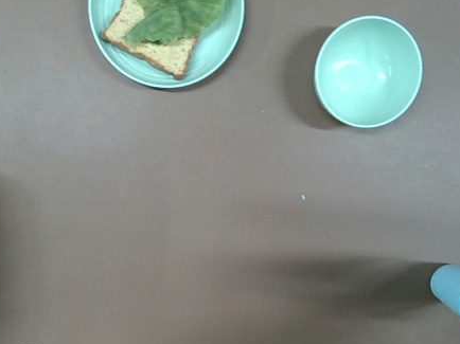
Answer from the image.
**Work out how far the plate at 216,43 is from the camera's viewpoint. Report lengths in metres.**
0.543 metres

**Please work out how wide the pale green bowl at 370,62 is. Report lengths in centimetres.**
13.3 centimetres

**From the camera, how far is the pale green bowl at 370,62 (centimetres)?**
54.5 centimetres

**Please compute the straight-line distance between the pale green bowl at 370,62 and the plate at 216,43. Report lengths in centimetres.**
20.7 centimetres

